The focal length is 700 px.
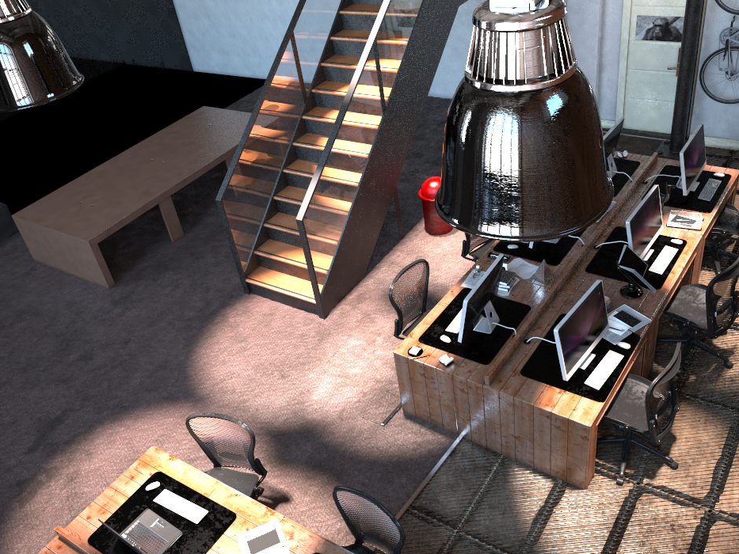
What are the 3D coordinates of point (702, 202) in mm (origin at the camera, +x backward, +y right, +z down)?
(-7166, 3384, -761)

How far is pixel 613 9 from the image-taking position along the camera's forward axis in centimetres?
945

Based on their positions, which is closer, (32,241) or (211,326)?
(211,326)

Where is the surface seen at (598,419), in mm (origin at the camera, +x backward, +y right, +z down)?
(-5245, 1705, 1065)

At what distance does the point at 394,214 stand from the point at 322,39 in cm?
238

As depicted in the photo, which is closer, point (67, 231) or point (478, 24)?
point (478, 24)

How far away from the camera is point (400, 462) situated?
19.6ft

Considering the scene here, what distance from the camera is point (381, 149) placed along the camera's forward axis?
7.89m

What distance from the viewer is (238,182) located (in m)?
7.75

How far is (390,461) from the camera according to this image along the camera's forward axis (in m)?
5.99

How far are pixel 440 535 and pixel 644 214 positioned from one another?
3331mm

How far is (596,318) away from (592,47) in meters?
5.63

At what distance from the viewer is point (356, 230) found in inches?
309

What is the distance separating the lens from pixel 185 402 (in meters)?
6.94

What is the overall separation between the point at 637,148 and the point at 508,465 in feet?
19.0

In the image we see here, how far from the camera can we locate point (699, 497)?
5.32m

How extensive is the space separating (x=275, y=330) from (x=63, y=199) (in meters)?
3.89

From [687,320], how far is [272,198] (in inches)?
183

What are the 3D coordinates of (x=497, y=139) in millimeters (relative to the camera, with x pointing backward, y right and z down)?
(-1564, 284, -306)

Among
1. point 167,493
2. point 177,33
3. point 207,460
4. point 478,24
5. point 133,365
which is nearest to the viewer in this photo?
point 478,24

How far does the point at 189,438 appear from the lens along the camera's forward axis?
6.54 metres

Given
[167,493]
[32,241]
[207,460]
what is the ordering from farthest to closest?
[32,241]
[207,460]
[167,493]

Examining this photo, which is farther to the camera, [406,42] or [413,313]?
[406,42]
